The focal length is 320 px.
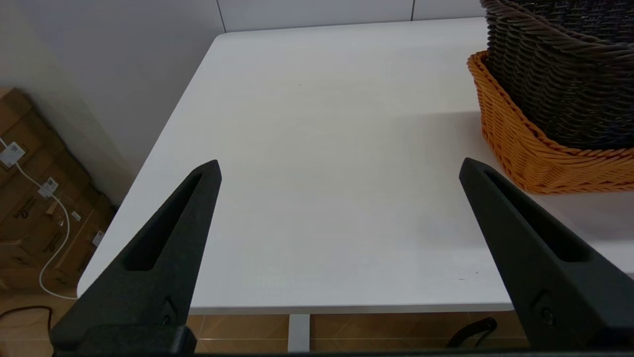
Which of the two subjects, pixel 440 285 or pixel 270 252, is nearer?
pixel 440 285

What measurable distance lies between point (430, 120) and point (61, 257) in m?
1.028

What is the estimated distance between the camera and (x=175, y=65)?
0.712m

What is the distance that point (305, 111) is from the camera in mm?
466

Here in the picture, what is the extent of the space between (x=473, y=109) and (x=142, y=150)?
839 millimetres

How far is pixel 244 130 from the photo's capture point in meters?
0.443

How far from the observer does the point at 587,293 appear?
0.218 ft

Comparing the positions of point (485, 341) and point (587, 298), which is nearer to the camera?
point (587, 298)

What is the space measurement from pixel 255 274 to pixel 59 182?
886mm

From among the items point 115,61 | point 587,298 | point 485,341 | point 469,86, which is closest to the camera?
point 587,298

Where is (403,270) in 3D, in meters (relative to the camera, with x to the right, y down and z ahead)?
(0.075, 0.080, 0.290)

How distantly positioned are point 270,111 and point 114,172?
0.746 metres

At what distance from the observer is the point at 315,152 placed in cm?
40.5

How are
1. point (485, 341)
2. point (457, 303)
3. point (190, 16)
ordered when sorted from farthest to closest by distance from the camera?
1. point (485, 341)
2. point (190, 16)
3. point (457, 303)

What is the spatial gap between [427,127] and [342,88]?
15.2 cm

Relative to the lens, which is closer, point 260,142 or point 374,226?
point 374,226

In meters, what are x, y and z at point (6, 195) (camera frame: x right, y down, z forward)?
(-0.741, 0.030, 0.746)

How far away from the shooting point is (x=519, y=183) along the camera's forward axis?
35.2 centimetres

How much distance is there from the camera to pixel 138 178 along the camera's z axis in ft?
1.269

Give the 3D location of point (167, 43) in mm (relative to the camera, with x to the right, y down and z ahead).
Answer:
(-330, -297, 676)

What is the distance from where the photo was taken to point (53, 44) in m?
0.675

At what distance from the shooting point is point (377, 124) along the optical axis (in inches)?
17.23

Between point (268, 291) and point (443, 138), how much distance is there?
285 millimetres
